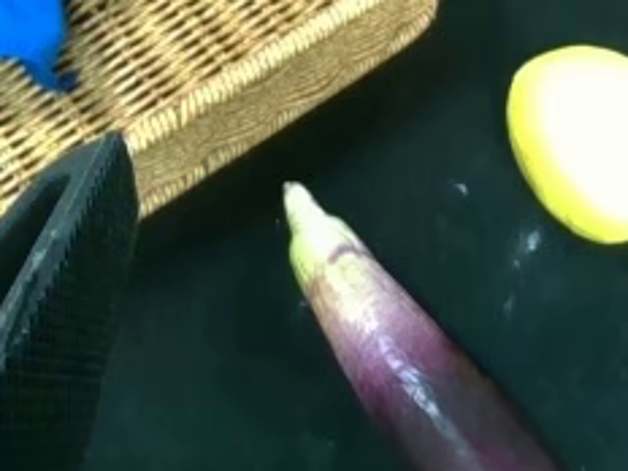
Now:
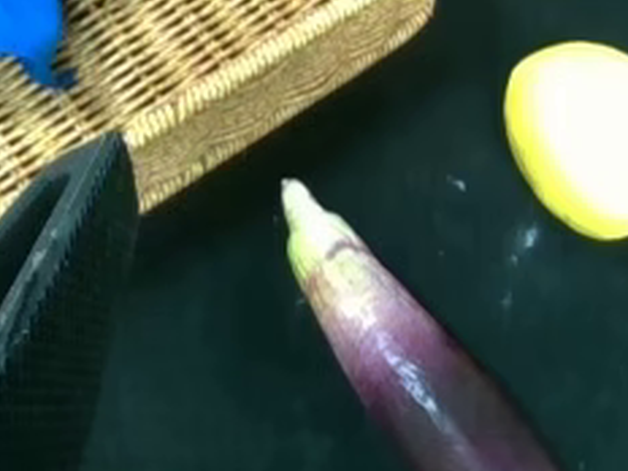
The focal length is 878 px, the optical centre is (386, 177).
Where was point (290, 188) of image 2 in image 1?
[293, 191]
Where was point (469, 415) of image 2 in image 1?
[471, 419]
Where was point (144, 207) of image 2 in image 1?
[146, 209]
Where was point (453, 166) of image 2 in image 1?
[455, 170]
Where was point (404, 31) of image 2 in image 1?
[407, 34]
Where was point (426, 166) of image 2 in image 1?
[428, 169]
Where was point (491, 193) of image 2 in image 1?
[493, 197]
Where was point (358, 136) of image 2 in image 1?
[360, 139]
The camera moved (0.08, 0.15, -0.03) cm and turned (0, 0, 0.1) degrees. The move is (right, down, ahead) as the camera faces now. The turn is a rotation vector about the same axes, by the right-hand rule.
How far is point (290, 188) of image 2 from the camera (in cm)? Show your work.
In image 1: (293, 191)
Lens distortion: small
Corrected for the turn = (293, 191) rotated by (0, 0, -0.1) degrees = (293, 191)
Disparity in x = 293 - 290 = 3 px, too small to triangulate
Depth ≈ 34.2 cm
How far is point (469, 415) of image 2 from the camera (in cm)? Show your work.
In image 1: (471, 419)
Lens distortion: small
Corrected for the turn = (471, 419) rotated by (0, 0, -0.1) degrees = (471, 419)
Disparity in y = 419 - 415 = 4 px, too small to triangulate
Depth ≈ 29.5 cm
